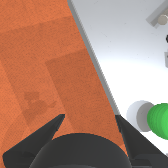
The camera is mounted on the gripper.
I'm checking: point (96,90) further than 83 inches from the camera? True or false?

false

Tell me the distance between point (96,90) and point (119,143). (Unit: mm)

464 millimetres

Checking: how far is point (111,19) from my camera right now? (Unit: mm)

197 millimetres

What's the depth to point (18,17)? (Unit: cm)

83.5 centimetres

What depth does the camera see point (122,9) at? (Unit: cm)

20.2 centimetres

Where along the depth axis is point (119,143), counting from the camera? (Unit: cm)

83.0 centimetres

